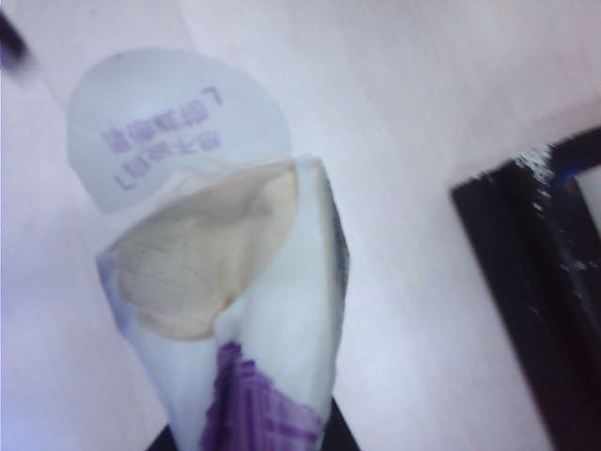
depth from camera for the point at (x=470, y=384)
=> About 0.232 m.
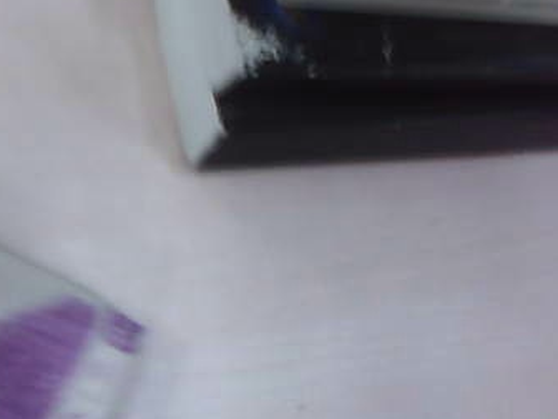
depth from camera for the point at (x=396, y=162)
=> About 0.305 m.
